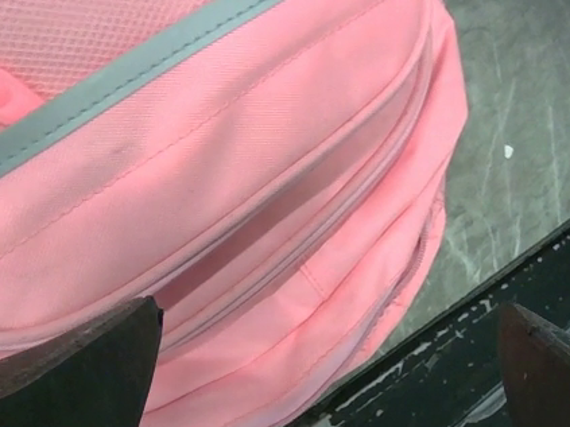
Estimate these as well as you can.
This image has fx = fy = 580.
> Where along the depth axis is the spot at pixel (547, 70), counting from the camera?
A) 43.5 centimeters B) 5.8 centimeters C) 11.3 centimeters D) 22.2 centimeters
A) 43.5 centimeters
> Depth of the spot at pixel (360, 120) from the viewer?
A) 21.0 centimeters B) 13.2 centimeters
A) 21.0 centimeters
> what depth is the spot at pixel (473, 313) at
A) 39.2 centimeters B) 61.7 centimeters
A) 39.2 centimeters
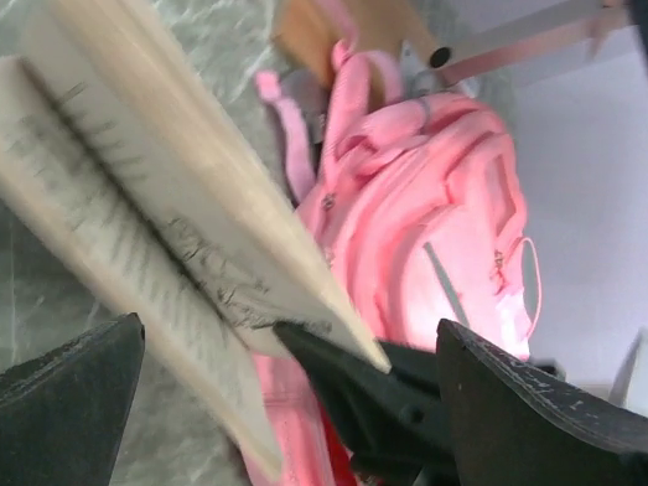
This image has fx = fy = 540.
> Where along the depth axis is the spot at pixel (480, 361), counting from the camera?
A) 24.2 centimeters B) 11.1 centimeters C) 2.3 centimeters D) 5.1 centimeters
B) 11.1 centimeters
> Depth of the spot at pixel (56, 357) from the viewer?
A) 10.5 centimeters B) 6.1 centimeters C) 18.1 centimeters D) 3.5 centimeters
A) 10.5 centimeters
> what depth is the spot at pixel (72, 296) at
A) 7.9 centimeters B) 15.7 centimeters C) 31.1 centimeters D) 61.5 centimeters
C) 31.1 centimeters
